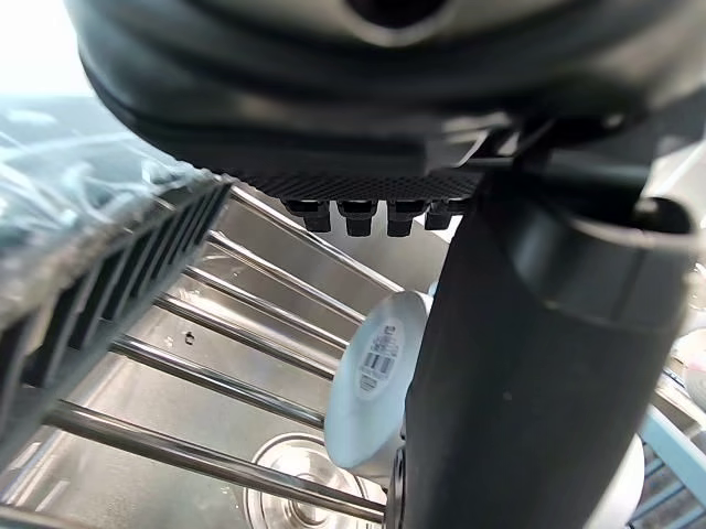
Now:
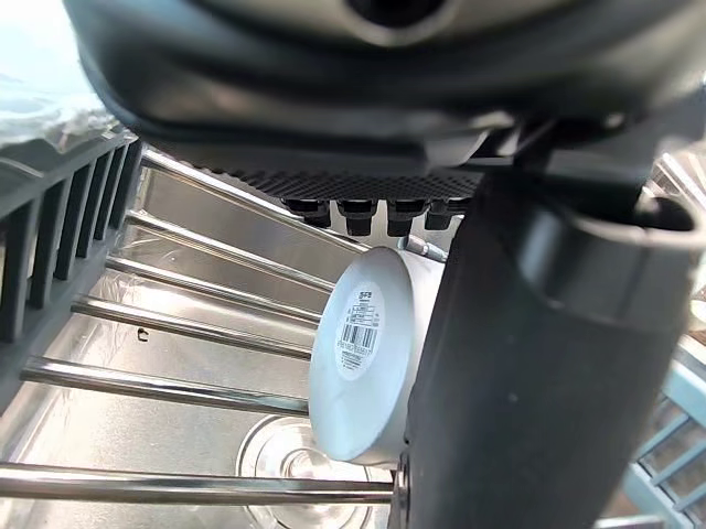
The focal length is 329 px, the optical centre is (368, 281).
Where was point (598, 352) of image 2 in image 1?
on the gripper
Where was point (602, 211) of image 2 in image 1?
on the gripper
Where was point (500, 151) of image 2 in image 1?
on the gripper
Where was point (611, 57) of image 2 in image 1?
on the gripper
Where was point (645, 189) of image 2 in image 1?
on the gripper
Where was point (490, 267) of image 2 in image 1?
on the gripper
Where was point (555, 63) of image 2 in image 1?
on the gripper
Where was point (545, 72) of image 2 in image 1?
on the gripper
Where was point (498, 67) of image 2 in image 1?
on the gripper
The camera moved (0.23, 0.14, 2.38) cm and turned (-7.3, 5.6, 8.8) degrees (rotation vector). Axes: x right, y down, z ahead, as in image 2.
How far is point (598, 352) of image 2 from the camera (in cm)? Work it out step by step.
Same point in image 1: it moves with the camera, so can't triangulate
Depth ≈ 4.3 cm
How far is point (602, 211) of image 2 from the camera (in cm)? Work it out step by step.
Same point in image 1: it moves with the camera, so can't triangulate
Depth ≈ 4.5 cm
